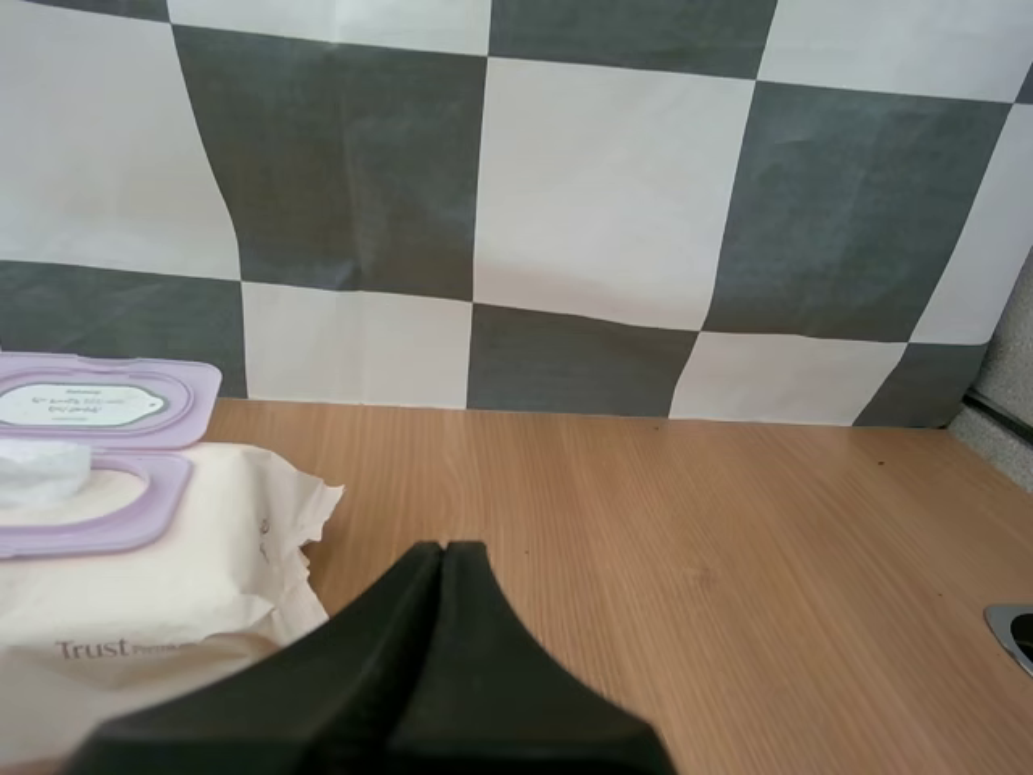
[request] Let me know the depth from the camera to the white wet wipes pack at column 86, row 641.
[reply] about 19.0 cm
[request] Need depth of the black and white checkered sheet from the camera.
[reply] about 39.4 cm
